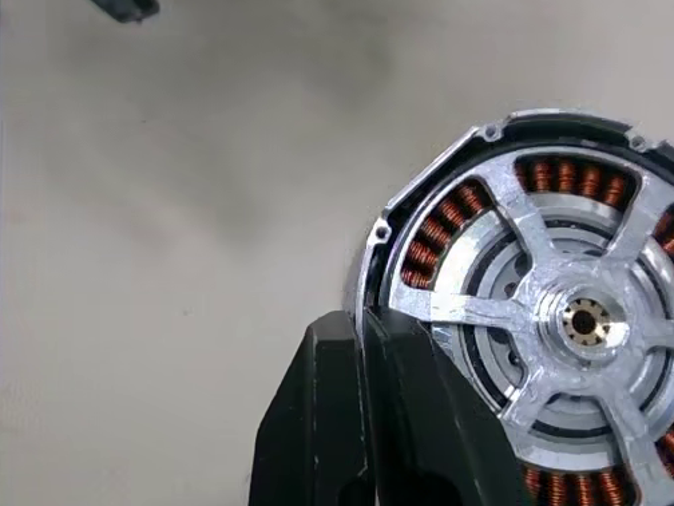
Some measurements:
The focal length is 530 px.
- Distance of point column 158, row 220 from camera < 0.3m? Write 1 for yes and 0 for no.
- 1
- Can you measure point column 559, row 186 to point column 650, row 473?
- 0.063m
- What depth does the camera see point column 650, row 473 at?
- 0.113m
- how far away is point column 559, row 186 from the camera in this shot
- 0.111m
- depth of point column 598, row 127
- 0.109m
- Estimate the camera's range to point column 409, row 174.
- 0.128m
